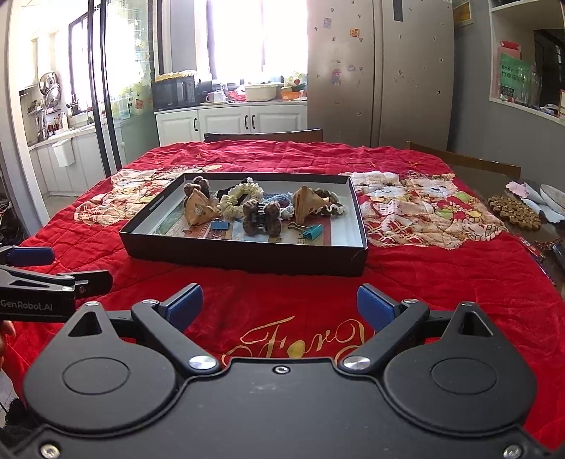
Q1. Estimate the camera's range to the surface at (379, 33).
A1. Close to 112.9 centimeters.

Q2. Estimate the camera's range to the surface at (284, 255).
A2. Close to 28.4 centimeters.

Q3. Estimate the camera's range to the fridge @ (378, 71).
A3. Close to 125.2 centimeters.

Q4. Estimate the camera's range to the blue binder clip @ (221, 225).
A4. Close to 37.2 centimeters.

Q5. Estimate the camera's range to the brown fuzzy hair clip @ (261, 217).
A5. Close to 35.0 centimeters.

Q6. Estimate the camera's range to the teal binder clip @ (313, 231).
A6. Close to 34.5 centimeters.

